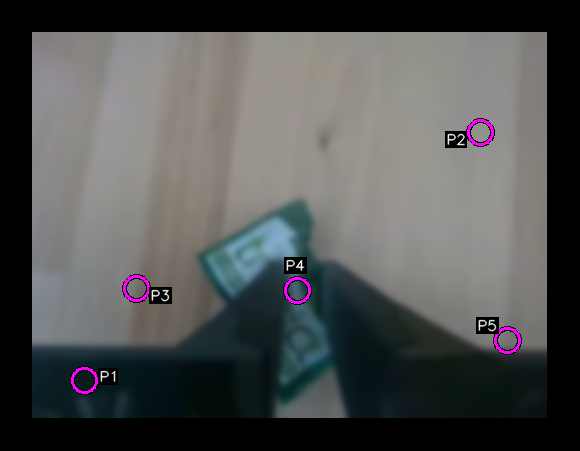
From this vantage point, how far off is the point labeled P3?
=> 102 mm
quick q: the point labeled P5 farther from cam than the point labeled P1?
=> Yes
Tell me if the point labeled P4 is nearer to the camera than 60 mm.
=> No
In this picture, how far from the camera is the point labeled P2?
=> 115 mm
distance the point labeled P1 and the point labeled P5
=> 118 mm
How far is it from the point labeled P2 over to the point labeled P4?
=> 78 mm
